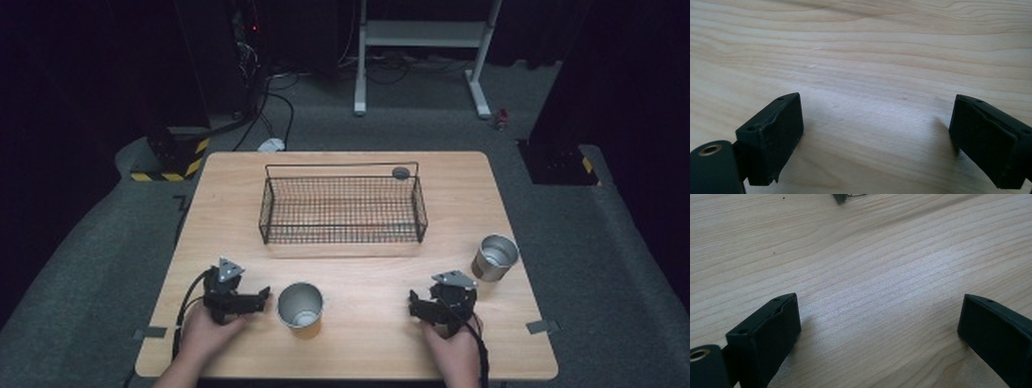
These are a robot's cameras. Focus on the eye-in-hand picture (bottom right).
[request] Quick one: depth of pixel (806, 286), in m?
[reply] approx. 0.112 metres
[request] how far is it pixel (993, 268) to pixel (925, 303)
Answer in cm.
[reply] approx. 5.8 centimetres
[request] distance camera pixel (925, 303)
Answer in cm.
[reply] approx. 10.7 centimetres
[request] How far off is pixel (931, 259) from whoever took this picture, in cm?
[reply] approx. 12.2 centimetres
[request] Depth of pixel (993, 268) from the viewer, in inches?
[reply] approx. 4.7 inches
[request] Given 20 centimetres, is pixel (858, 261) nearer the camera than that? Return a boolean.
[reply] true
